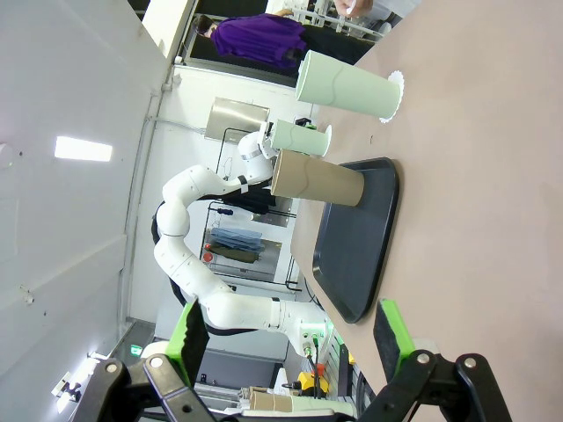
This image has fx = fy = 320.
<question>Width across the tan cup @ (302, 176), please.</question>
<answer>about 6.8 centimetres</answer>
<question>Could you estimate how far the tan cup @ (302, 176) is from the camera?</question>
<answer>about 53.1 centimetres</answer>
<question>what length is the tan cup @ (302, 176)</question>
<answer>about 16.0 centimetres</answer>
